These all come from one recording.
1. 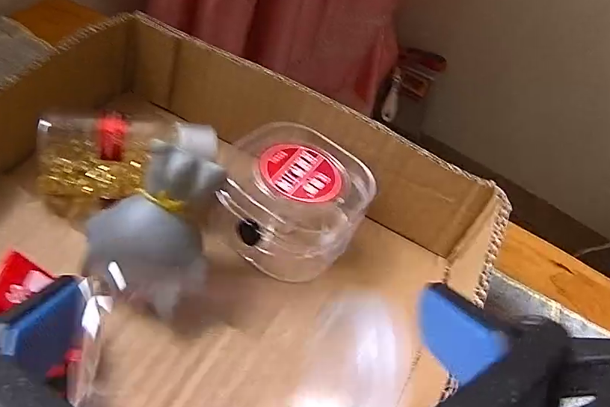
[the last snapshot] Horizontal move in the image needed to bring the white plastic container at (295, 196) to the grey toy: left.
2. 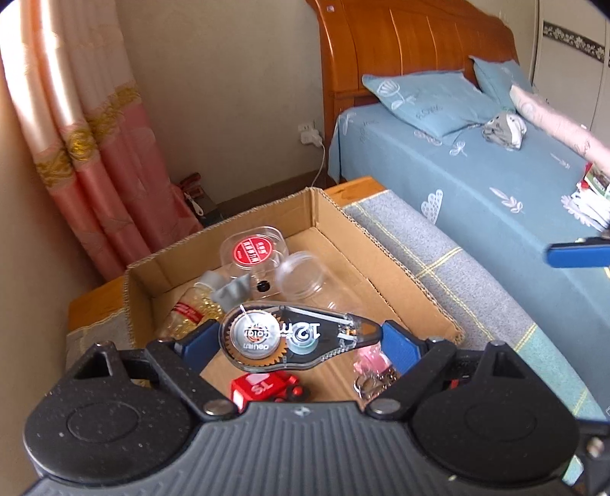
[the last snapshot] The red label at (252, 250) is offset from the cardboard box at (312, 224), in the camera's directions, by 6.8 cm left, 3.6 cm down and 7.9 cm back.
